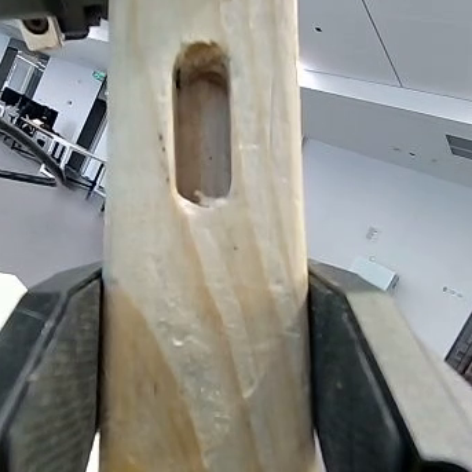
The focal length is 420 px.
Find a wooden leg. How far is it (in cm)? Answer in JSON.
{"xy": [207, 467], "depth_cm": 7.8}
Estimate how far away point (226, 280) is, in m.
0.08
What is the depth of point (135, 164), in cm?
8.6
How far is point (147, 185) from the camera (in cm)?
8.5
